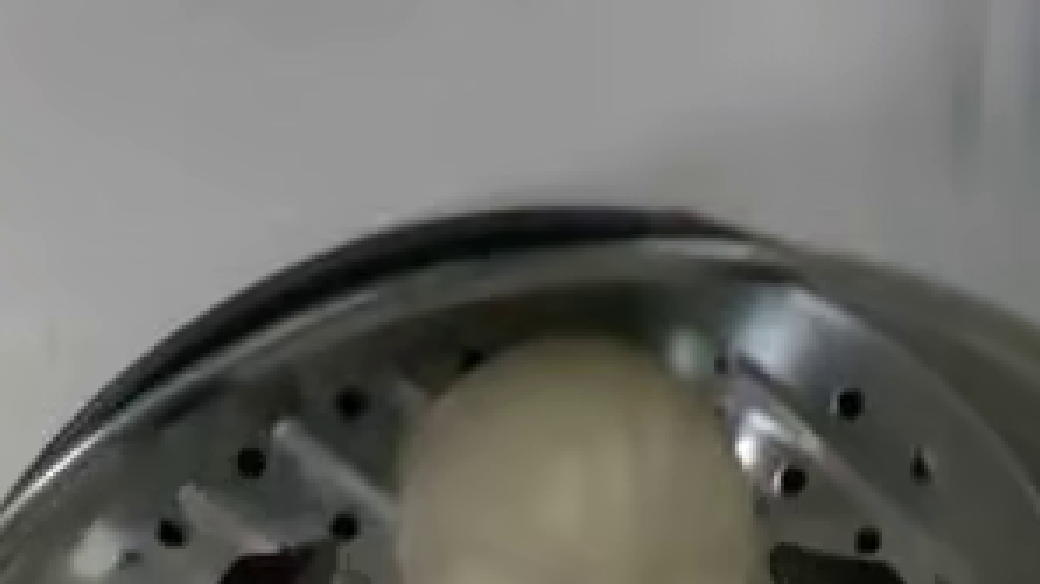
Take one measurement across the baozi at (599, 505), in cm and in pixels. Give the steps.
Actual size ≈ 7.7 cm
Endpoints: (397, 505), (758, 505)
Size in pixels = 758 - 397 = 361 px
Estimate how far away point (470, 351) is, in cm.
25.3
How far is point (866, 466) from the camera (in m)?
0.271
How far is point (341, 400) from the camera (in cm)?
25.1
